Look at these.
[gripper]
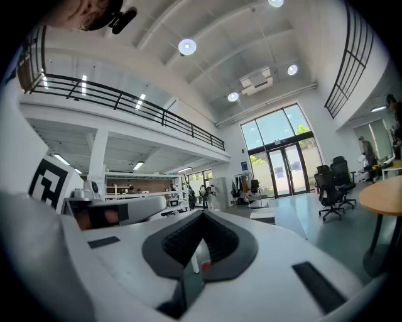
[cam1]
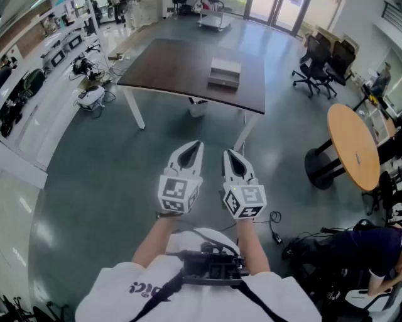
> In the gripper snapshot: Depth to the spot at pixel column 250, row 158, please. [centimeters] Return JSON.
{"answer_cm": 495}
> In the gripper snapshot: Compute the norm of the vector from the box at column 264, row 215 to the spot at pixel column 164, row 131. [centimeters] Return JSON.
{"answer_cm": 267}
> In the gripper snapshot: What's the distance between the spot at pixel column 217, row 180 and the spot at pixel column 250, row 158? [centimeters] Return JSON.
{"answer_cm": 221}
